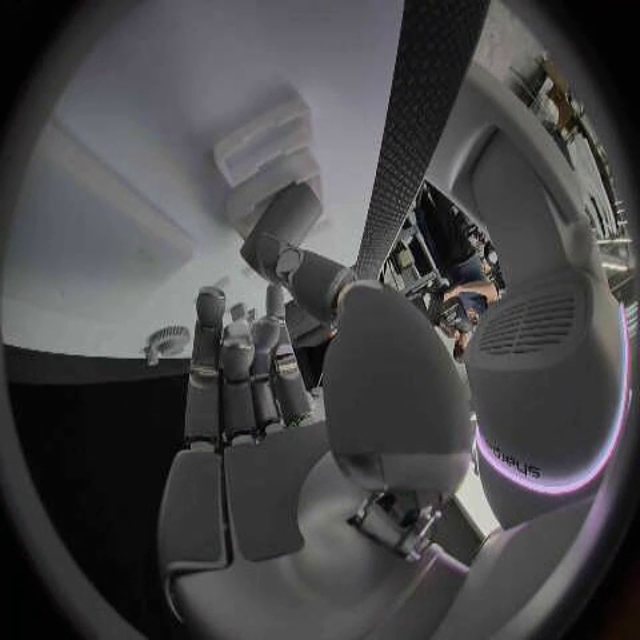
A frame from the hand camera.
Estimate the distance from the camera to pixel (180, 330). Tell me briefly.
=> Pixel (180, 330) has a depth from the camera of 0.204 metres.
Is it the case that pixel (274, 208) lies farther from the camera than pixel (390, 231)?
=> nope
How far off is pixel (182, 284) from whoever took this picture? Use a full sentence.
=> From the viewpoint of this photo, pixel (182, 284) is 0.149 metres away.
Where along the depth axis is pixel (382, 142), counting from the camera? Use a full sentence.
=> From the viewpoint of this photo, pixel (382, 142) is 0.120 metres away.
